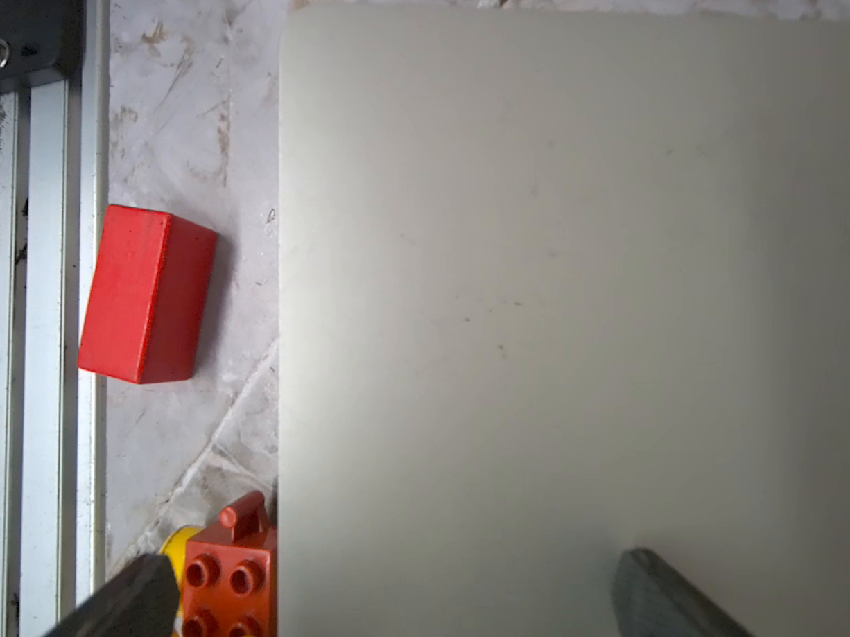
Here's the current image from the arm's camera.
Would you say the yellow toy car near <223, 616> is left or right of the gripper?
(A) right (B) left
B
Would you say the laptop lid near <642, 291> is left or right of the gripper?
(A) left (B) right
B
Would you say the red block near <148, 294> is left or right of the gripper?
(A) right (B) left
B
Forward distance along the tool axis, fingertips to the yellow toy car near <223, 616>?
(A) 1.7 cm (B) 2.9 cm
B
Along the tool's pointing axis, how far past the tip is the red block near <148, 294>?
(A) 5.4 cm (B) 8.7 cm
B
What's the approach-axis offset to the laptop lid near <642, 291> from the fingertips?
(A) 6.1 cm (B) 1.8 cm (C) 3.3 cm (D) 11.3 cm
C
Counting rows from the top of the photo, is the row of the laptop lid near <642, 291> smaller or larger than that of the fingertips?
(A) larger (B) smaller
B
